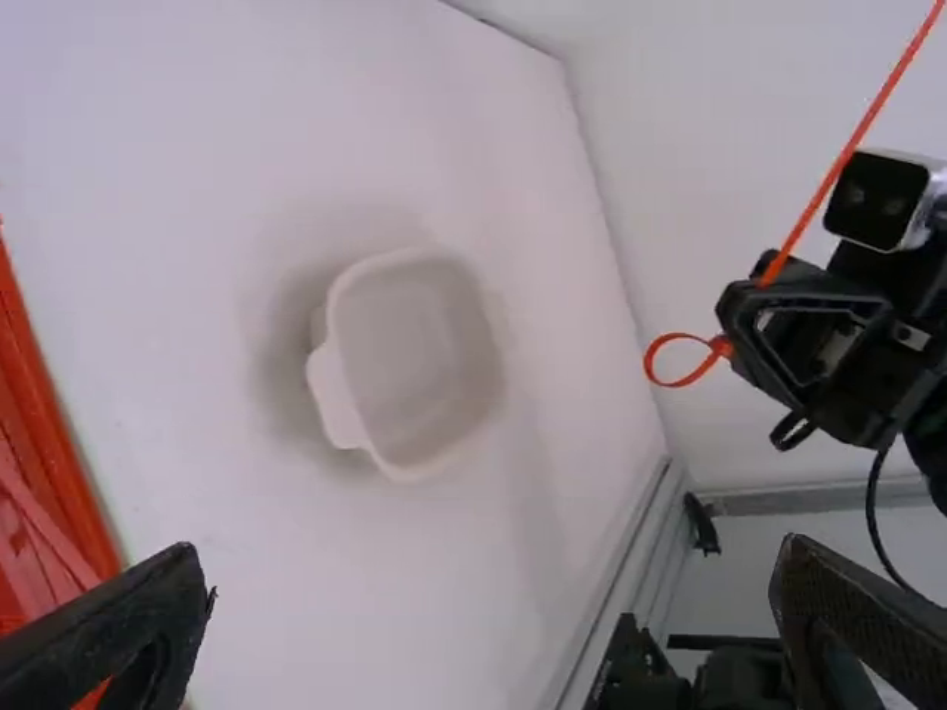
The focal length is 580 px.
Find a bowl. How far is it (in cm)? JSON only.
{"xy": [398, 363], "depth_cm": 43.1}
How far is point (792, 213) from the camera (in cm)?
85.2
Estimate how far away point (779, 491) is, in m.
0.927
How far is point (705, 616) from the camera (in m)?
0.909
